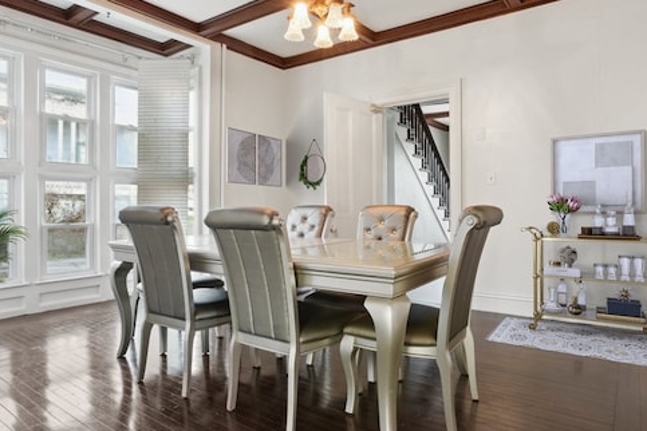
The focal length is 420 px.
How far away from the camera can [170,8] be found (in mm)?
4318

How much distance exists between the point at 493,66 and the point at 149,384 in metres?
3.84

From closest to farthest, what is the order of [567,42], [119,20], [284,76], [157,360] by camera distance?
1. [157,360]
2. [567,42]
3. [119,20]
4. [284,76]

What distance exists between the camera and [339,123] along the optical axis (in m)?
4.58

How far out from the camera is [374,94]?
4.81m

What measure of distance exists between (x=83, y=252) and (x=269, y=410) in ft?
11.5

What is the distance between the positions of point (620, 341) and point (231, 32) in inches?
187

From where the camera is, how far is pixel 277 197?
5.53m

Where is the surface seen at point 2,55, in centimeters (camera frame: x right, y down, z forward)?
(-298, -150, 415)

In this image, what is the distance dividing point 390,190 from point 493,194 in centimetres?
208

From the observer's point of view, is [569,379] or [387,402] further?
[569,379]

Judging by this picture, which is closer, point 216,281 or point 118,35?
point 216,281

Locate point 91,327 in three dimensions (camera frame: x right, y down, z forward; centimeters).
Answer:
(-193, 94, 372)

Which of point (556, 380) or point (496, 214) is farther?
point (556, 380)

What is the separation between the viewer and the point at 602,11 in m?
3.38

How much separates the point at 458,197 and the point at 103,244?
382 centimetres

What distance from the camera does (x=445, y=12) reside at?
4.15 m

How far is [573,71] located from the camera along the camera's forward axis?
138 inches

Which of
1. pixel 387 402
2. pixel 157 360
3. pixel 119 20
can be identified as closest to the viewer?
pixel 387 402

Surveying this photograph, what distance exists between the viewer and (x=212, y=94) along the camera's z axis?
4.83 m

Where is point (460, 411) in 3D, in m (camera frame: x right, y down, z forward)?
(0.67, 0.95, 2.03)

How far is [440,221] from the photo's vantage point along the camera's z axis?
677cm

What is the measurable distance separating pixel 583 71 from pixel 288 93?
3.47 m
